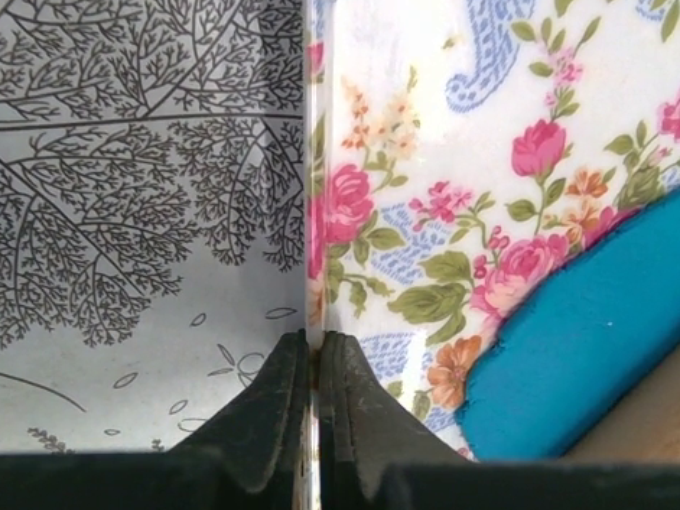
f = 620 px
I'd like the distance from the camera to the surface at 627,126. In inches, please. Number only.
6.3
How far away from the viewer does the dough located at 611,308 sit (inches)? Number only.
7.3
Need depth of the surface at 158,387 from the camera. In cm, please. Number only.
14.3
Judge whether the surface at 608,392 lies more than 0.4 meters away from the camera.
No.
